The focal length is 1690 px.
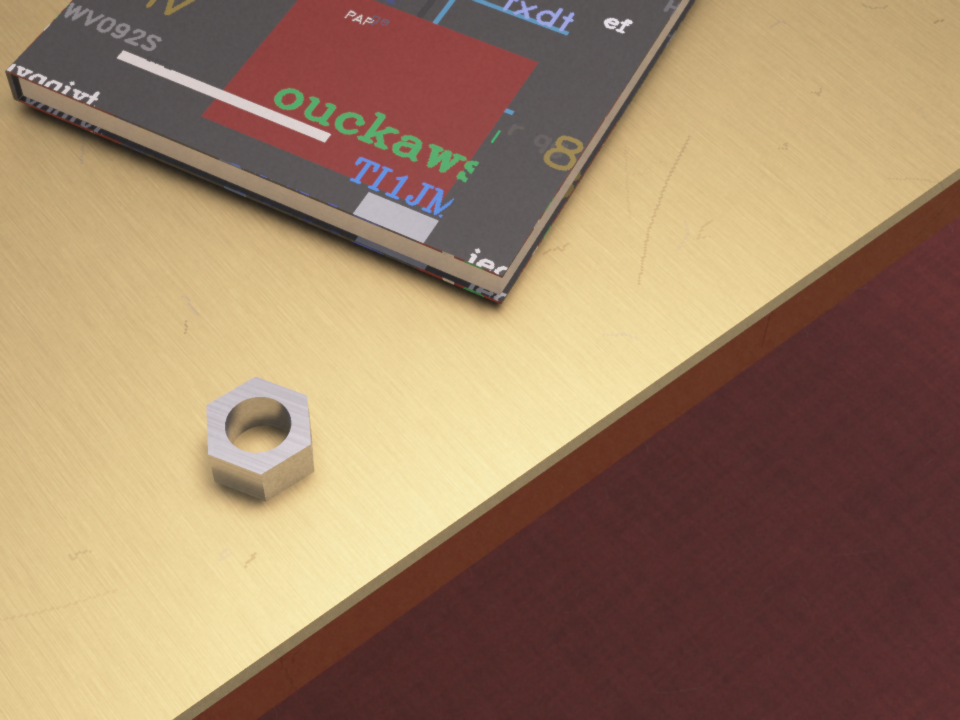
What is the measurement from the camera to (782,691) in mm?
1078

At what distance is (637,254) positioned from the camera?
0.477 metres

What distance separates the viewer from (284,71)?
0.495 meters

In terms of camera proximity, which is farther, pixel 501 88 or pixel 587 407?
pixel 501 88

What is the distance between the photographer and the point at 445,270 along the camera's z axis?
1.534 feet

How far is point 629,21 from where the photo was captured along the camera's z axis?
0.508 meters

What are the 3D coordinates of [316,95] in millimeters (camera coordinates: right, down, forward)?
(-47, -77, 490)

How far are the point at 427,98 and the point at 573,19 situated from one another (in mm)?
54

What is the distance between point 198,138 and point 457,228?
0.080 m

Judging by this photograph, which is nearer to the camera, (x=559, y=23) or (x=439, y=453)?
(x=439, y=453)

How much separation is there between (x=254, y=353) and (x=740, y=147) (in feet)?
0.516

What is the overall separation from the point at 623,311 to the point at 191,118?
0.135 meters

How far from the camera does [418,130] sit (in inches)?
18.99

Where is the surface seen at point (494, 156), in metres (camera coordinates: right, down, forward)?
(0.004, -0.057, 0.477)

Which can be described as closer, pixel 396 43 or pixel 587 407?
pixel 587 407

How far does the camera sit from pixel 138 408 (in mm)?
446

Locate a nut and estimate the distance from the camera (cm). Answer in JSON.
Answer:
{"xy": [249, 414], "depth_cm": 43.8}

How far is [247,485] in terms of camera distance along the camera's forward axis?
427mm
